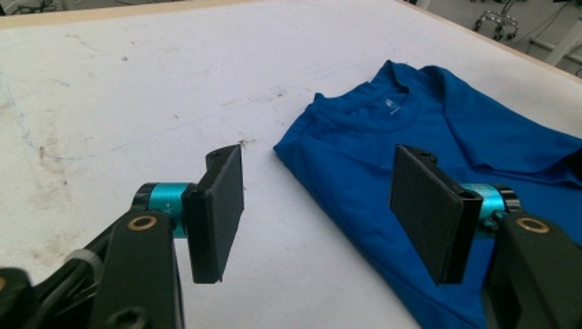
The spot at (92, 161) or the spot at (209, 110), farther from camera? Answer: the spot at (209, 110)
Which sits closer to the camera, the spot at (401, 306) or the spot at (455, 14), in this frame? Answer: the spot at (401, 306)
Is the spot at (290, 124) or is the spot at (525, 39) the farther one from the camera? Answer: the spot at (525, 39)
